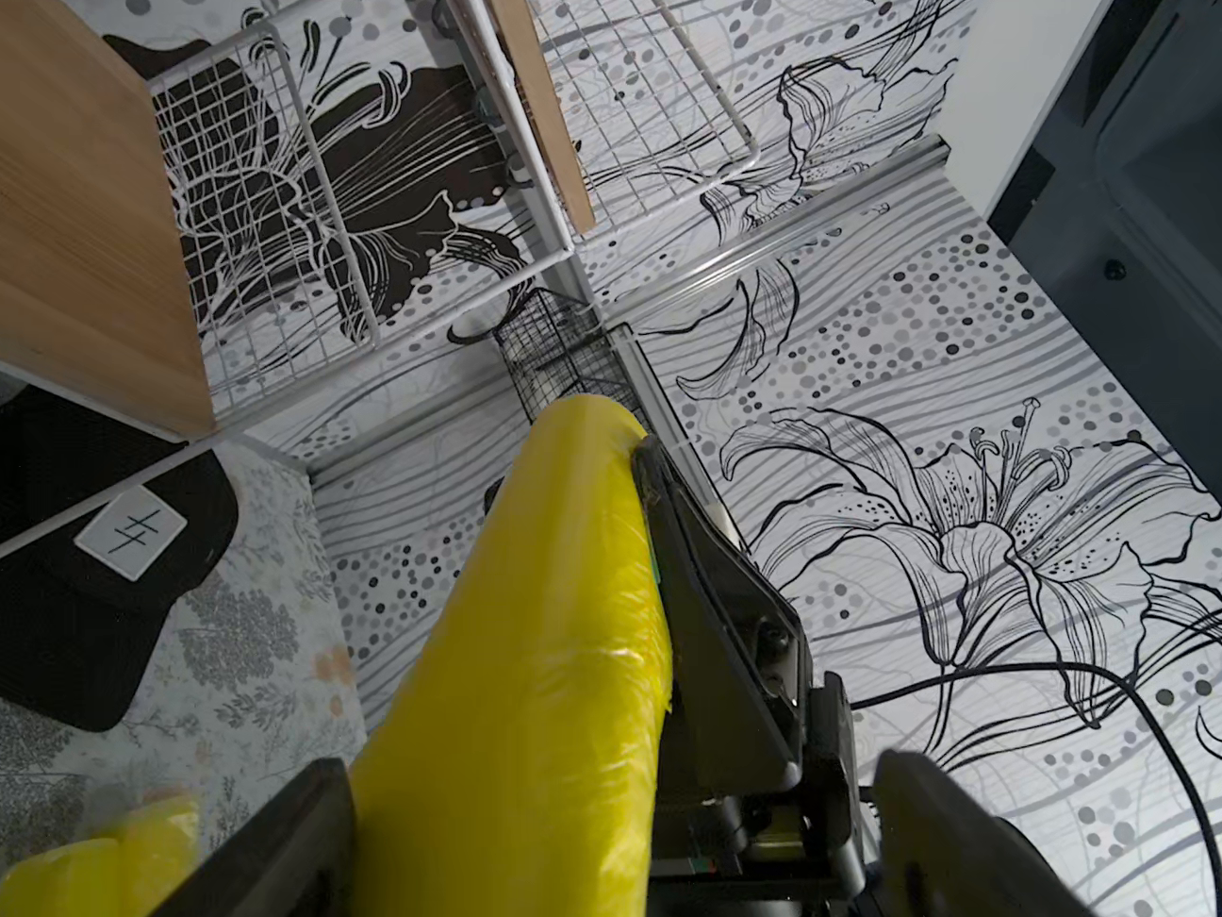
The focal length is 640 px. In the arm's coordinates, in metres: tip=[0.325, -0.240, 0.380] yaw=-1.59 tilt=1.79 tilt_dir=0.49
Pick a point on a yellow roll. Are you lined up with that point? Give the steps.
Yellow roll: at (518, 902)
Where the gripper would land if it went straight down: left of the picture
Error right in the picture ≈ 0.002 m
Error up in the picture ≈ -0.014 m
Picture right, in the arm's axes = (cos(yaw), sin(yaw)) = (cos(-1.59), sin(-1.59)) = (-0.019, -1.000)
Picture up, in the arm's axes = (-sin(yaw), cos(yaw)) = (1.000, -0.019)
Move = error right × picture right + error up × picture up = 0.002 × (-0.019, -1.000) + (-0.014) × (1.000, -0.019) = (-0.014, -0.002) m
New position = tip + move = (0.325, -0.240) + (-0.014, -0.002) = (0.311, -0.242) m
Distance to move = √((-0.014)² + (-0.002)²) = 0.014 m
Lined up (within 0.02 m)? 0.014 < 0.02, so yes
